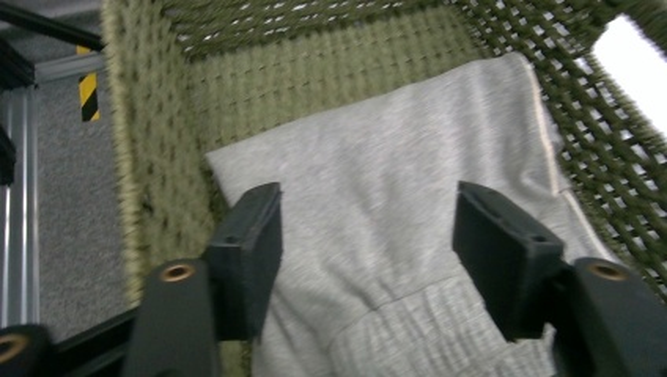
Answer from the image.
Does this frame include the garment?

Yes.

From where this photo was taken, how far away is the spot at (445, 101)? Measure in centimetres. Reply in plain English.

The depth of the spot at (445, 101) is 23.9cm.

